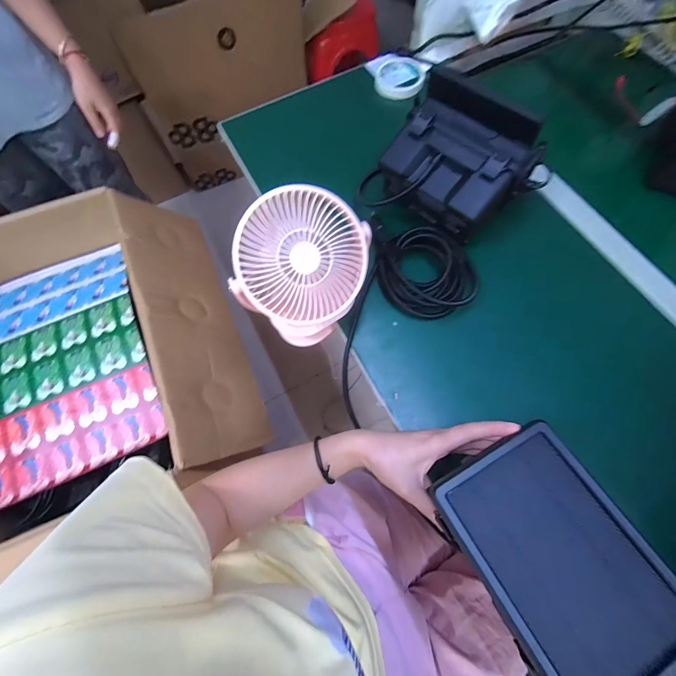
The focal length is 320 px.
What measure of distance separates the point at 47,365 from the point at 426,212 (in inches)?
33.25

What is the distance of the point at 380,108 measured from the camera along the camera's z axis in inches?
27.62

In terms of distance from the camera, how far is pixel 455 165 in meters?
0.418

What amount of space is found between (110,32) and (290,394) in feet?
3.908

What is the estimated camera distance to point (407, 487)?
323mm

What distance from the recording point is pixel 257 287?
0.360 m

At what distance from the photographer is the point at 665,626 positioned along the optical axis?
21.5 centimetres

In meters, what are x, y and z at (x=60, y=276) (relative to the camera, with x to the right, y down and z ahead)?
(-0.720, -0.158, 0.832)

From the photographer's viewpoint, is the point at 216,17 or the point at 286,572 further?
the point at 216,17

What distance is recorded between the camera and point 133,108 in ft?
3.662

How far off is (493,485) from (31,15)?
3.410 ft

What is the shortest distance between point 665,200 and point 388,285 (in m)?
0.516

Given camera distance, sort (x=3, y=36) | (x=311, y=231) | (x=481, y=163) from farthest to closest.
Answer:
(x=3, y=36), (x=481, y=163), (x=311, y=231)

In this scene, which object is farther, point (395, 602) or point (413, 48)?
point (413, 48)

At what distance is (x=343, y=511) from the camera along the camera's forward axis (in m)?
0.454

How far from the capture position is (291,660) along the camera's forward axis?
0.195 m

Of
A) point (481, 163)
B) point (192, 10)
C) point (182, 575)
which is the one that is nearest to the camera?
point (182, 575)

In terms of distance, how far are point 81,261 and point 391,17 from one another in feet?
4.419

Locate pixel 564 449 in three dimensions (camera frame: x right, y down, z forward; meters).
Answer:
(0.187, 0.092, 0.265)

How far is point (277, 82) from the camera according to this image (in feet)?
3.892

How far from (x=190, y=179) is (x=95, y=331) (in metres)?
0.935

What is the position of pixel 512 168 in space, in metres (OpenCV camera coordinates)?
(0.215, -0.208, 0.395)

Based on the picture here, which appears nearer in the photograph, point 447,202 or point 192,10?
point 447,202
